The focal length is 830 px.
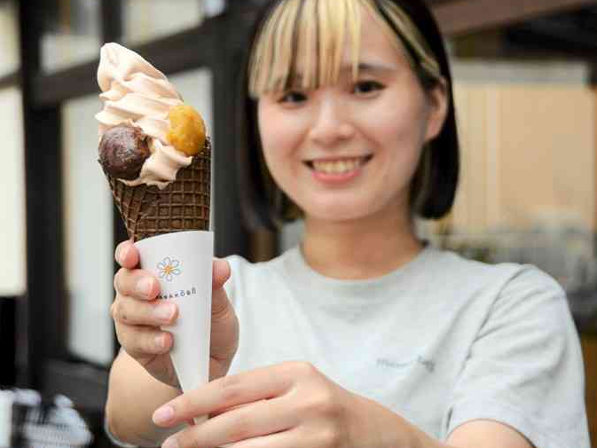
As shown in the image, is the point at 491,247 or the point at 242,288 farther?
the point at 491,247

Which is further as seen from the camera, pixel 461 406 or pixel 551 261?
pixel 551 261

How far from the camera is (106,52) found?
976mm

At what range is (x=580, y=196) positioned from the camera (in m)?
7.44

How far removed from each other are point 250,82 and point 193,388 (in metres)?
0.61

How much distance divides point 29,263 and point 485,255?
2573 millimetres

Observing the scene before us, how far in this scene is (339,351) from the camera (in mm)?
1223

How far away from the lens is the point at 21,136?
4.76 metres

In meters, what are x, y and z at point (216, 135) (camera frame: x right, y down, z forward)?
(-0.32, -0.35, 3.31)

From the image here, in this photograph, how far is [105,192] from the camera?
172 inches

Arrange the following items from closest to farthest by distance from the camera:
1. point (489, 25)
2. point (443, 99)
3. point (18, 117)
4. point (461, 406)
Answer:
point (461, 406), point (443, 99), point (489, 25), point (18, 117)

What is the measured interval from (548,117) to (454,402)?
22.2ft

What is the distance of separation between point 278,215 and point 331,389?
0.78m

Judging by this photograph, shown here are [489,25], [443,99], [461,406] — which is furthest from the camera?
[489,25]

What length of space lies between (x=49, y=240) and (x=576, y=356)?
409cm

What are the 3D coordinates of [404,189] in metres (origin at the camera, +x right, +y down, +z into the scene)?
(0.17, -0.06, 1.36)

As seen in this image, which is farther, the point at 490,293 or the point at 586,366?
the point at 586,366

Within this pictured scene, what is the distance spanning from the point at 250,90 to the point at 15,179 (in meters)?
3.87

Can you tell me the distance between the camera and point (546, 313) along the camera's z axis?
118cm

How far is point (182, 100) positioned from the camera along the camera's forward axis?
37.5 inches

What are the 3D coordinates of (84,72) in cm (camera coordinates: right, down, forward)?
(-105, -75, 409)

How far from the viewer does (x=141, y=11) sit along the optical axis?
3.88 metres

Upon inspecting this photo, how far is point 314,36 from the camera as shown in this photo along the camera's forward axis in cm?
116
